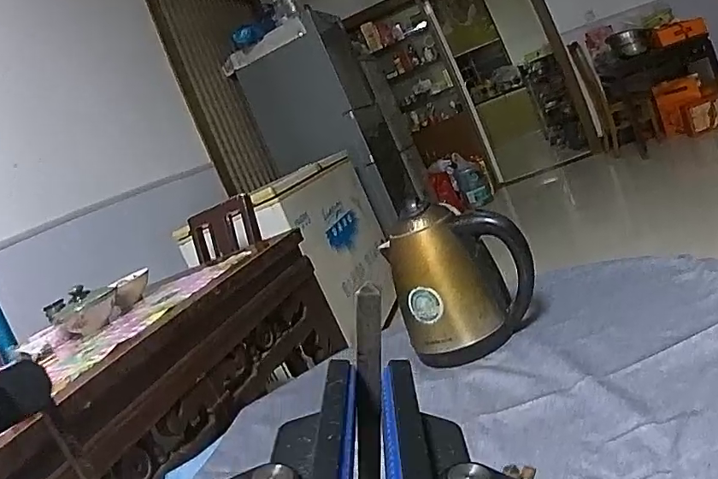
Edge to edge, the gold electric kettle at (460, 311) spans 19.6 centimetres.
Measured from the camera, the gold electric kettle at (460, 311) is 70.3 centimetres away.
